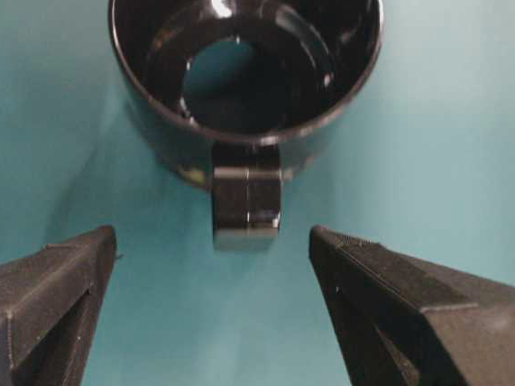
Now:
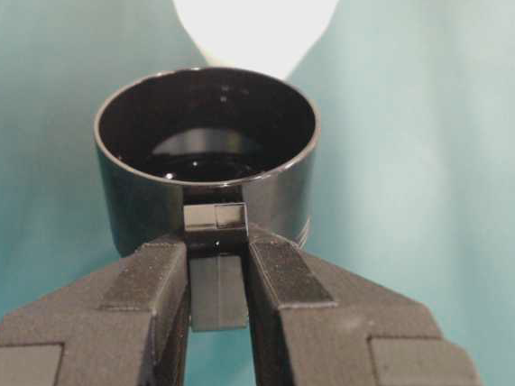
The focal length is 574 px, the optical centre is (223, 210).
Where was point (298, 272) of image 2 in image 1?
on the gripper
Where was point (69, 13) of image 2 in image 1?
out of view
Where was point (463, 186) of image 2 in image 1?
out of view
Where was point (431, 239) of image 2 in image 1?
out of view
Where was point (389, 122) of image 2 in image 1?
out of view
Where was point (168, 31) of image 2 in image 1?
out of view
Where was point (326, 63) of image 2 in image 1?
out of view
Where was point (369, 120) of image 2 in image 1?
out of view
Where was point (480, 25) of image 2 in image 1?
out of view
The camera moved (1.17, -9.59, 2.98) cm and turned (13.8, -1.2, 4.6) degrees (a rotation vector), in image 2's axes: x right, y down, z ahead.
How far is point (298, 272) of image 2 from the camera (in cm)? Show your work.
Match in image 1: it moves with the camera, so can't triangulate
Estimated depth ≈ 10.7 cm
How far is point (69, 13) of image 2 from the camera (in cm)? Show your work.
Match in image 1: out of view, so can't triangulate
Estimated depth ≈ 31.3 cm
